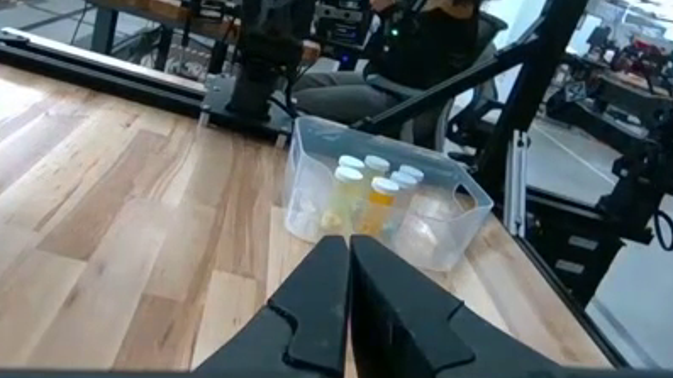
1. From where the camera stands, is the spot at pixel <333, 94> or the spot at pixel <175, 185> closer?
Looks like the spot at pixel <175, 185>.
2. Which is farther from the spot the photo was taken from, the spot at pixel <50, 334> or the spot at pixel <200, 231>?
The spot at pixel <200, 231> sits farther back.
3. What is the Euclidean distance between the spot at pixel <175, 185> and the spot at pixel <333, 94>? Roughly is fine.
~323 millimeters
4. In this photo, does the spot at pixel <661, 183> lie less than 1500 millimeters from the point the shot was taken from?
yep
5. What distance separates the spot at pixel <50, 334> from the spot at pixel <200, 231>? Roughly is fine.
Straight line: 176 millimeters.
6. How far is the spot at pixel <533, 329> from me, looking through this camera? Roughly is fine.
It's roughly 515 millimeters from the lens.
